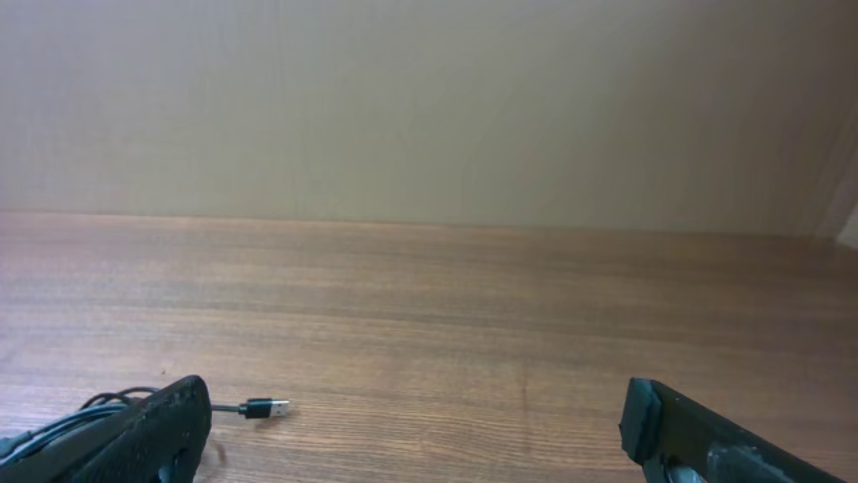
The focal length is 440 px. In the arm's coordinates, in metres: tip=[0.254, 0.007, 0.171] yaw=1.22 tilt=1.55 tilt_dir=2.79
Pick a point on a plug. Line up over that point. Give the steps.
Plug: at (262, 408)
Where the gripper would land: below the picture
Gap right in the picture: about -0.118 m
Gap up in the picture: about 0.159 m
Picture right, in the arm's axes = (cos(yaw), sin(yaw)) = (cos(1.22), sin(1.22)) = (0.344, 0.939)
Picture up, in the arm's axes = (-sin(yaw), cos(yaw)) = (-0.939, 0.344)
Move = gap right * picture right + gap up * picture up = -0.118 * (0.344, 0.939) + 0.159 * (-0.939, 0.344) = (-0.190, -0.056) m
New position = tip + move = (0.254, 0.007) + (-0.190, -0.056) = (0.064, -0.049) m
Distance to move = sqrt((-0.190)^2 + (-0.056)^2) = 0.198 m
Lined up already (within 0.02 m)? 0.198 >= 0.02, so no
